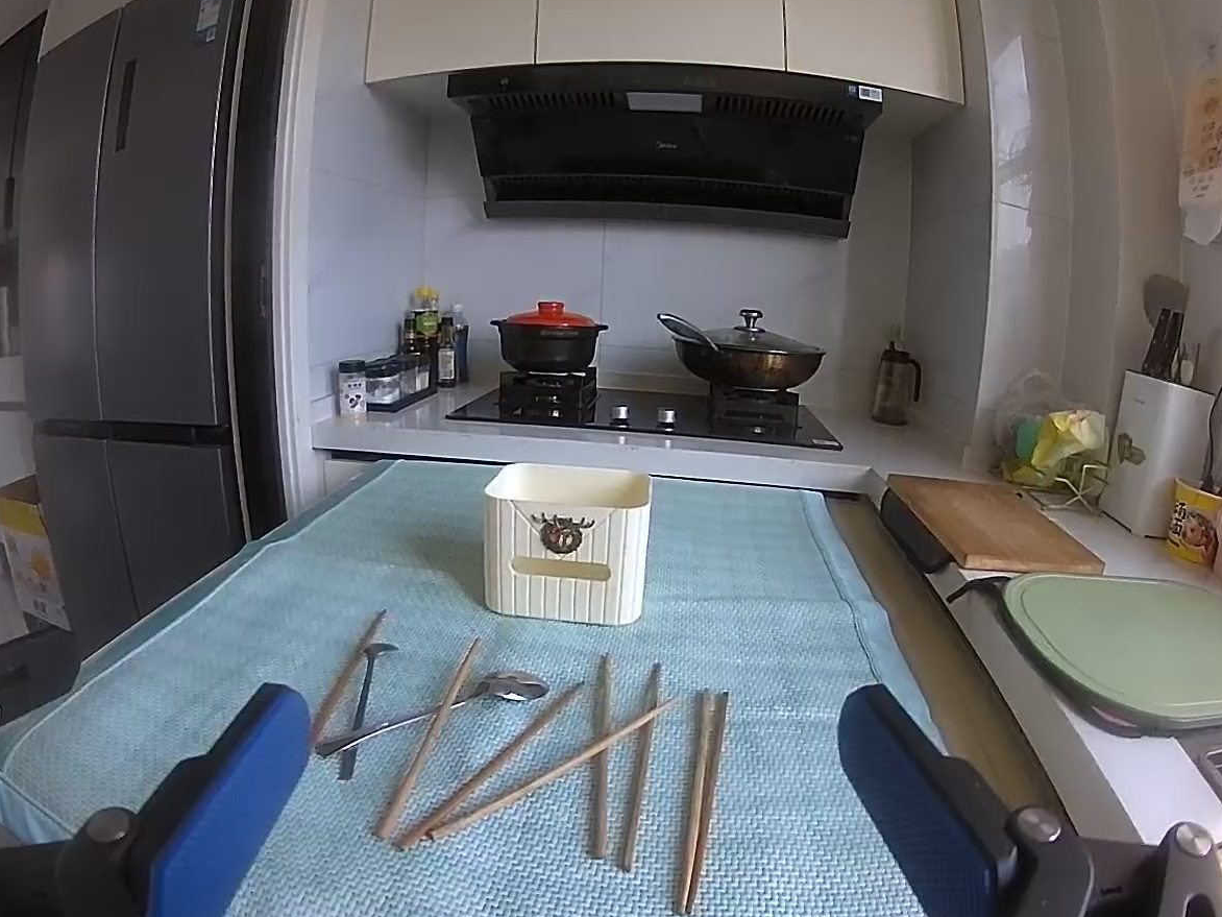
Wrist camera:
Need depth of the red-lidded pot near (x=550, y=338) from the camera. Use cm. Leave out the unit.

129.4

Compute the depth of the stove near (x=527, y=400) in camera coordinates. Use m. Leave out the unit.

1.334

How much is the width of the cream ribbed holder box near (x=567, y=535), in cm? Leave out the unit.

15.7

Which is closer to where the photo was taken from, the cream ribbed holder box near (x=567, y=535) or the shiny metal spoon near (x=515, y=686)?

shiny metal spoon

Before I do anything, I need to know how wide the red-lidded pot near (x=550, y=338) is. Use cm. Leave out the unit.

20.5

